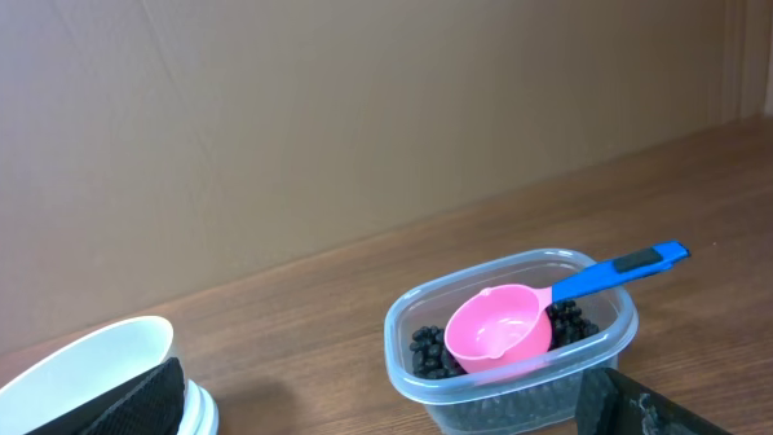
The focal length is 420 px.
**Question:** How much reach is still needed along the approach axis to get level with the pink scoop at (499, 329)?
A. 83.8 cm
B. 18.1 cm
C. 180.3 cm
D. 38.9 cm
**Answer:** B

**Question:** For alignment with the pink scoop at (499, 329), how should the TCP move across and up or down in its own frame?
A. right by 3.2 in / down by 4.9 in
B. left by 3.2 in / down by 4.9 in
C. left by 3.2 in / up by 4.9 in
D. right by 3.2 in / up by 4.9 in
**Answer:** A

